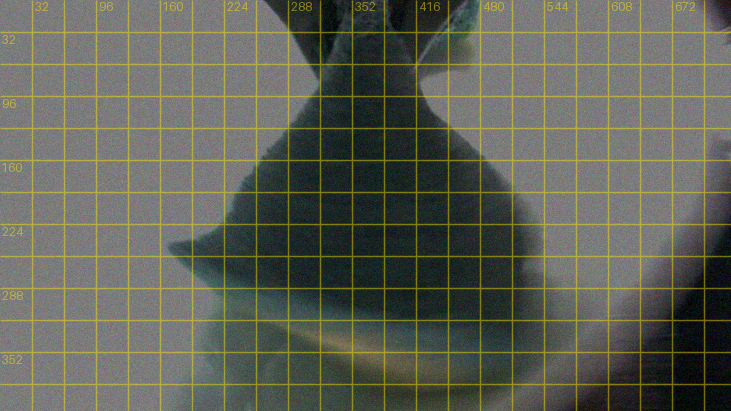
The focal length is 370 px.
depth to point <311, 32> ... 6 cm
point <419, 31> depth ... 6 cm
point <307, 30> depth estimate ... 6 cm
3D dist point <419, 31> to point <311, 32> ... 2 cm
